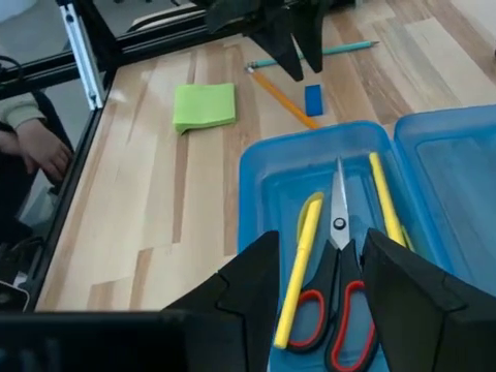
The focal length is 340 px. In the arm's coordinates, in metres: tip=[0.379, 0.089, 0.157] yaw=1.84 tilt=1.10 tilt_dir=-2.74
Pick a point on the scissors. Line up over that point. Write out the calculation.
Scissors: pixel (338, 258)
Where the gripper would land: (363, 364)
Error right in the picture ≈ -0.010 m
Error up in the picture ≈ 0.081 m
Picture right, in the arm's axes = (cos(yaw), sin(yaw)) = (cos(1.84), sin(1.84)) = (-0.266, 0.964)
Picture up, in the arm's axes = (-sin(yaw), cos(yaw)) = (-0.964, -0.266)
Move = error right × picture right + error up × picture up = -0.010 × (-0.266, 0.964) + 0.081 × (-0.964, -0.266) = (-0.075, -0.031) m
Target = tip + move = (0.379, 0.089) + (-0.075, -0.031) = (0.304, 0.058) m
Length of the move = √((-0.075)² + (-0.031)²) = 0.081 m
Lined up already (within 0.02 m)? 0.081 ≥ 0.02, so no
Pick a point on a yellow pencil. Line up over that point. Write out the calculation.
Yellow pencil: pixel (259, 78)
Where the gripper would land: (363, 364)
Error right in the picture ≈ -0.093 m
Error up in the picture ≈ 0.366 m
Picture right, in the arm's axes = (cos(yaw), sin(yaw)) = (cos(1.84), sin(1.84)) = (-0.266, 0.964)
Picture up, in the arm's axes = (-sin(yaw), cos(yaw)) = (-0.964, -0.266)
Move = error right × picture right + error up × picture up = -0.093 × (-0.266, 0.964) + 0.366 × (-0.964, -0.266) = (-0.328, -0.187) m
Target = tip + move = (0.379, 0.089) + (-0.328, -0.187) = (0.051, -0.098) m
Length of the move = √((-0.328)² + (-0.187)²) = 0.378 m
Lined up already (within 0.02 m)? 0.378 ≥ 0.02, so no
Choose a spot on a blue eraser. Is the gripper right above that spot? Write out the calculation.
Blue eraser: pixel (312, 89)
Where the gripper would land: (363, 364)
Error right in the picture ≈ -0.020 m
Error up in the picture ≈ 0.318 m
Picture right, in the arm's axes = (cos(yaw), sin(yaw)) = (cos(1.84), sin(1.84)) = (-0.266, 0.964)
Picture up, in the arm's axes = (-sin(yaw), cos(yaw)) = (-0.964, -0.266)
Move = error right × picture right + error up × picture up = -0.020 × (-0.266, 0.964) + 0.318 × (-0.964, -0.266) = (-0.301, -0.104) m
Target = tip + move = (0.379, 0.089) + (-0.301, -0.104) = (0.078, -0.015) m
Length of the move = √((-0.301)² + (-0.104)²) = 0.318 m
Lined up (within 0.02 m)? 0.318 ≥ 0.02, so no
